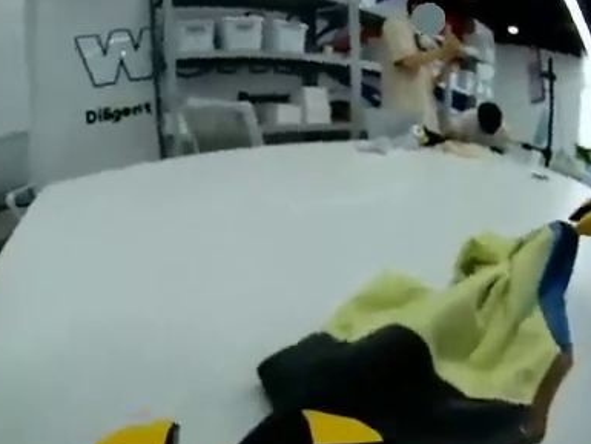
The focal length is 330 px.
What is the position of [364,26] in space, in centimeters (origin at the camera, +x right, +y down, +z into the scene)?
(80.8, -203.5, 293.1)

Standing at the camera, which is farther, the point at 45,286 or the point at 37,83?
the point at 37,83

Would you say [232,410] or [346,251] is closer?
[232,410]

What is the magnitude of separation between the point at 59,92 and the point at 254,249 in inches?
95.62

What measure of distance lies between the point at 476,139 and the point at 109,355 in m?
2.455

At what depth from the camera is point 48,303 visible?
0.265 meters

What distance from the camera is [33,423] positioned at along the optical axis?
0.136 m

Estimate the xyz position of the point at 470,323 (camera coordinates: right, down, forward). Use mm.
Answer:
(131, 66, 205)

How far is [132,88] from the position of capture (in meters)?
2.178

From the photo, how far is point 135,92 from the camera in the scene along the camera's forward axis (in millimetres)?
2202

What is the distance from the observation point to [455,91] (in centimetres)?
356.2

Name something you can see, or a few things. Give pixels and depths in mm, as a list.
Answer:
- garment (424, 361): 172 mm
- white table (194, 254): 379 mm

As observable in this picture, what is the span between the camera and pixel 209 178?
27.96 inches

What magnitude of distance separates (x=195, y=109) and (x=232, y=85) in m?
1.474

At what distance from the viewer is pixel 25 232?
17.37 inches

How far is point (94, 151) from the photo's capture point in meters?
2.136

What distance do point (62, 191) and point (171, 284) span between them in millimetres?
633

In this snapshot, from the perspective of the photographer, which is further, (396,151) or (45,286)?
(396,151)
